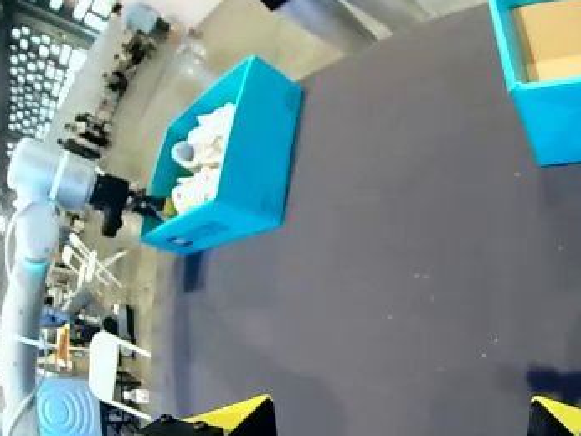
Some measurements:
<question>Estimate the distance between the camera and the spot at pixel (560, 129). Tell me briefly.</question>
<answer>The camera is 0.249 metres from the spot at pixel (560, 129).</answer>
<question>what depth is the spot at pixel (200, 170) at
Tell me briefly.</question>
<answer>I'd estimate 0.787 metres.</answer>
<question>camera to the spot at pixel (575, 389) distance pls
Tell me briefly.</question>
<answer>0.220 metres or so.</answer>
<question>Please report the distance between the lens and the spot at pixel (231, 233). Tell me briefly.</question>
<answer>0.665 metres.</answer>
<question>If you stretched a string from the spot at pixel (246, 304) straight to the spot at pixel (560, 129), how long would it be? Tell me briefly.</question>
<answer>Straight line: 0.549 metres.</answer>
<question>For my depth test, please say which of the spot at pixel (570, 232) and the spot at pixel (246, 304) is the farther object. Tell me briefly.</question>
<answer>The spot at pixel (246, 304), it's more distant.</answer>
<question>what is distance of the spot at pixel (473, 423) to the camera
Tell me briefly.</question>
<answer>Looks like 0.285 metres.</answer>
